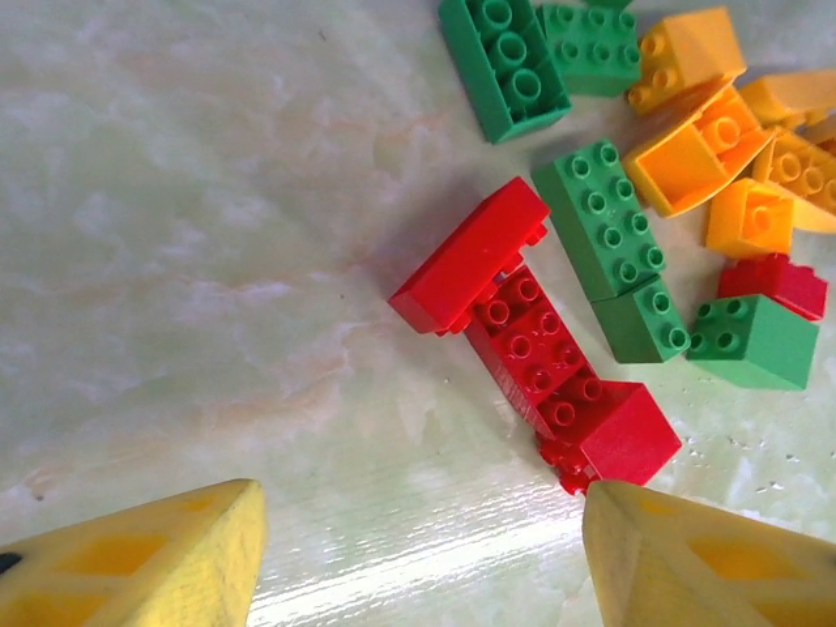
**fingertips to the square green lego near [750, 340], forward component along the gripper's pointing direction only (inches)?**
About 4.7in, forward only.

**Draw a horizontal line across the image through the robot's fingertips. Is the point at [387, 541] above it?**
No.

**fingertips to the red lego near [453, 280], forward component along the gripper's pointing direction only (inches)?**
About 3.8in, forward only.

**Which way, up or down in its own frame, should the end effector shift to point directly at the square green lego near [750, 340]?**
Move the gripper down.

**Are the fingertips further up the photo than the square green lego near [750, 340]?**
No.

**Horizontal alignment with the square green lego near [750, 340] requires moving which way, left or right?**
Right for the square green lego near [750, 340].

